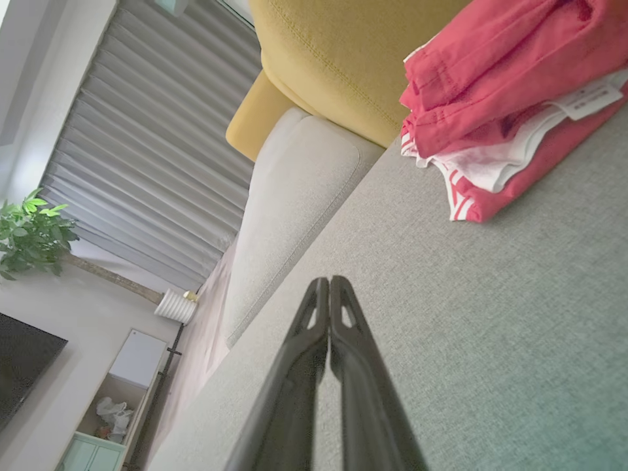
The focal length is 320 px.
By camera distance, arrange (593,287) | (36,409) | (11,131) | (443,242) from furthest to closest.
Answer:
(11,131)
(36,409)
(443,242)
(593,287)

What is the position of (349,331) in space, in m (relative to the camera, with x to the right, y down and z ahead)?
(0.009, 0.024, 0.079)

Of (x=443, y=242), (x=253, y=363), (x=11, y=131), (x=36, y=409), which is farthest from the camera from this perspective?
(x=11, y=131)

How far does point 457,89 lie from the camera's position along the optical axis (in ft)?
0.586

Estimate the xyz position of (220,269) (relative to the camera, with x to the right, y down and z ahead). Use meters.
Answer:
(-1.058, 0.393, 3.673)

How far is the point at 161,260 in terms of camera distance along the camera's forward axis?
407.3 cm

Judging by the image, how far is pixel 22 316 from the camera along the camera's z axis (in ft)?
8.658

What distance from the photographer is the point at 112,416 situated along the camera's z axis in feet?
7.505

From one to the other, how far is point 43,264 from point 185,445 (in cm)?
356.3

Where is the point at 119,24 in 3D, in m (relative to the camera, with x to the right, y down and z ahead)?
(-1.834, -1.989, 3.189)

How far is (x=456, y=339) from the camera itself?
16.3 centimetres

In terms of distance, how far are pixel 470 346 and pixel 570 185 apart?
96 mm

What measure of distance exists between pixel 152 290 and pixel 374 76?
12.224 feet

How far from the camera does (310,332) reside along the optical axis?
0.078 meters

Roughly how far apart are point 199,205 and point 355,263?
388.1 centimetres

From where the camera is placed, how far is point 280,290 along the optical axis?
43.9cm

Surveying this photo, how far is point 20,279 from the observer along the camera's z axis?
292.1 centimetres

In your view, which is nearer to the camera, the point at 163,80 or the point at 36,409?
the point at 36,409

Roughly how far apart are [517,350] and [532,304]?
0.074 ft

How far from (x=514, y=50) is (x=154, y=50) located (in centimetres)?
393.5

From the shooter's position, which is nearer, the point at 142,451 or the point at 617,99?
the point at 617,99

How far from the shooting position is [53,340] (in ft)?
8.459

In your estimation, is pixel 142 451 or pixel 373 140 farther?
pixel 142 451
